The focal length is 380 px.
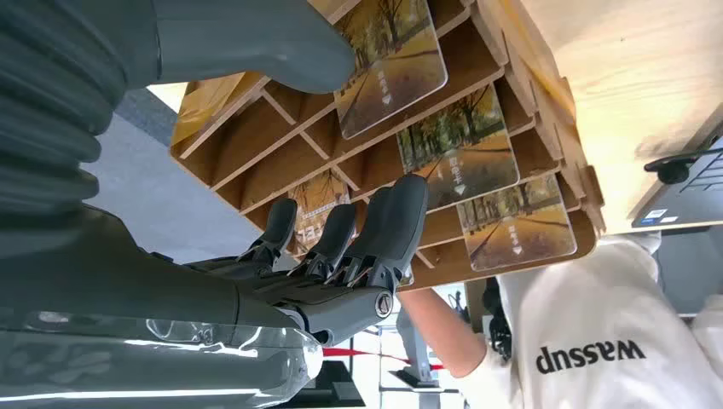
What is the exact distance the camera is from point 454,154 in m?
0.15

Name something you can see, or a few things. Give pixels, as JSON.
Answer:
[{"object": "cards", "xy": [460, 145]}]

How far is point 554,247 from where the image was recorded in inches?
6.06

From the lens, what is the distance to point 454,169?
0.488 feet

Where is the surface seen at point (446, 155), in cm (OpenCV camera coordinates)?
(3.3, -1.9, 15.1)

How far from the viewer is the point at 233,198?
0.734 ft

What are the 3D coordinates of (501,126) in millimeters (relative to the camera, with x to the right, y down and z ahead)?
(50, -28, 136)

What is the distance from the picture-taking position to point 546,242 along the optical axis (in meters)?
0.16

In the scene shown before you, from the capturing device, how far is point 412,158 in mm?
162

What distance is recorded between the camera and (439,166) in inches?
6.02

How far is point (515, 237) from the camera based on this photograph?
6.44 inches
